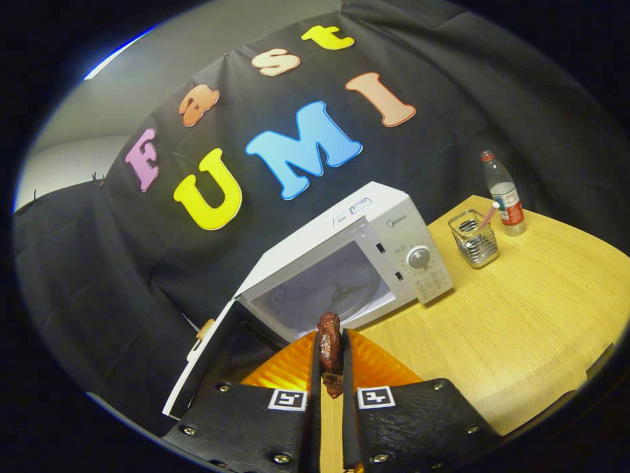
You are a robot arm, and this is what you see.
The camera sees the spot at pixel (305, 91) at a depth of 0.651 m.
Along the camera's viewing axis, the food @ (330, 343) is 0.105 m out.
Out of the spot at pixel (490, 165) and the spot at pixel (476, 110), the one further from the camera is the spot at pixel (476, 110).
